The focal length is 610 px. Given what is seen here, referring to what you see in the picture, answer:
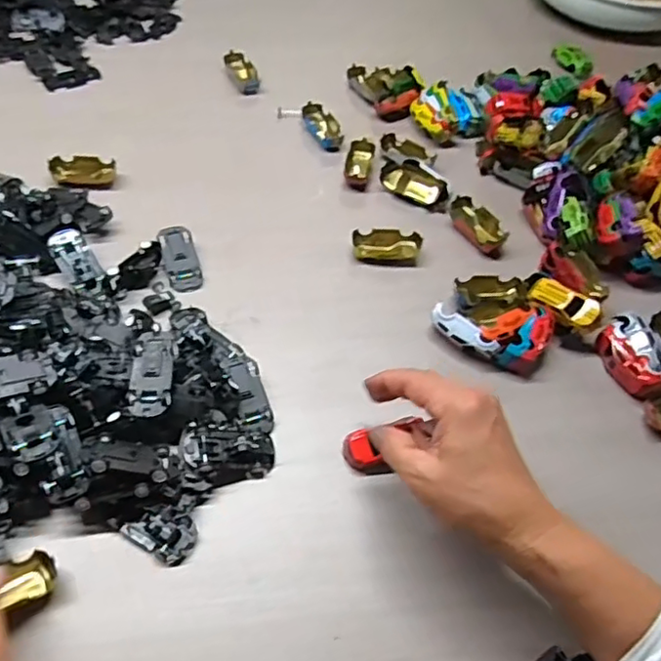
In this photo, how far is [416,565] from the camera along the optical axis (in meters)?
0.40

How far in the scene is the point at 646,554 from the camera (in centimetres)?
49.8

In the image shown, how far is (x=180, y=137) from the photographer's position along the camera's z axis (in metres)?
0.66

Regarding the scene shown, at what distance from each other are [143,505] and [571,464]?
34.3 centimetres

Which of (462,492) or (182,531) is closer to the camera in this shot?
(462,492)

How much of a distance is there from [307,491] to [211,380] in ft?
0.35

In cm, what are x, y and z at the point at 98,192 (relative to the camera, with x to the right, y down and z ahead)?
(-22.5, -13.2, 59.0)

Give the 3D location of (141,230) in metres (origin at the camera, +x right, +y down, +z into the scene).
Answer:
(-0.175, -0.091, 0.561)

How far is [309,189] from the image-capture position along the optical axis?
0.63 meters

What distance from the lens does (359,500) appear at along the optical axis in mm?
426

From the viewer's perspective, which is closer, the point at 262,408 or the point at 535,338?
the point at 262,408

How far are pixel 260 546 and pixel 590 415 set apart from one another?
28.8cm

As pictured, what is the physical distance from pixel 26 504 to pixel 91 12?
0.67 meters

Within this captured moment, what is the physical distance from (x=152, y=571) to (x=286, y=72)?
60.2cm

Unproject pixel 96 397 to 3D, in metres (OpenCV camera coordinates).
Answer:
(-0.166, 0.048, 0.421)

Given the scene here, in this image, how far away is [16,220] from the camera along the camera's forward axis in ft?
1.73

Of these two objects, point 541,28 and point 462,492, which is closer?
point 462,492

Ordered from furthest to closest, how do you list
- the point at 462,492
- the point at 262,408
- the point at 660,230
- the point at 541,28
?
the point at 541,28, the point at 660,230, the point at 262,408, the point at 462,492

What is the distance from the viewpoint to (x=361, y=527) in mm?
414

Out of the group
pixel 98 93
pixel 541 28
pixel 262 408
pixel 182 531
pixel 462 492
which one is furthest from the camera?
pixel 541 28

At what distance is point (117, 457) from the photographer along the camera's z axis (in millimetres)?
383

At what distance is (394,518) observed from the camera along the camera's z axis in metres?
0.42

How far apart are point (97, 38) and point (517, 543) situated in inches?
29.81
